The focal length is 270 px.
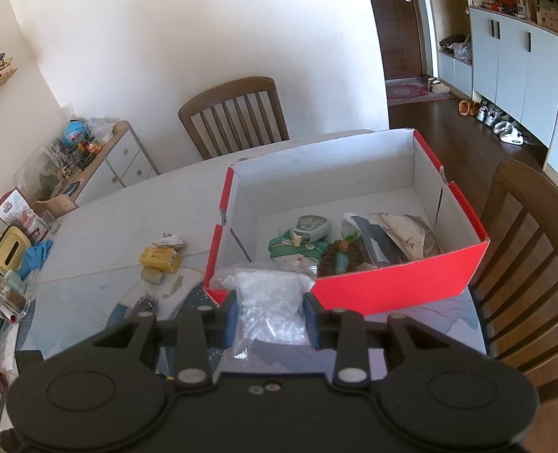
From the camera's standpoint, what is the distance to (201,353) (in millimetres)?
65

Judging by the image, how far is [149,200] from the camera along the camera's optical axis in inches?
23.97

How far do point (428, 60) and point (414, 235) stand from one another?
2.975m

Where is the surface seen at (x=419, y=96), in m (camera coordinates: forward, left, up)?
(2.103, -1.325, 1.234)

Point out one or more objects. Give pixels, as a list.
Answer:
- clear bag (268, 307)

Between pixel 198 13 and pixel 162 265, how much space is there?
3.485 ft

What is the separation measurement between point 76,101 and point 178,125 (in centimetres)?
62.5

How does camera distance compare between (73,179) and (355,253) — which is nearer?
(355,253)

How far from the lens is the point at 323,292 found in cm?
24.0

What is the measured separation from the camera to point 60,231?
27.47 inches

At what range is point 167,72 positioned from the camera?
1021 millimetres

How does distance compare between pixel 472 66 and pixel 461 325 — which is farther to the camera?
pixel 472 66

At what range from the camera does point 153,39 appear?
893 mm

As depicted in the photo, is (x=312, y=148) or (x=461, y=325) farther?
(x=312, y=148)

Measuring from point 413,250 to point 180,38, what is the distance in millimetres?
1205

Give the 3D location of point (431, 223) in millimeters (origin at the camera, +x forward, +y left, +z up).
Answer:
(339, -215, 6)

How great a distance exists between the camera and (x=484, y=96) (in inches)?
62.69

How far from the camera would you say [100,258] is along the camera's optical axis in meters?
0.517
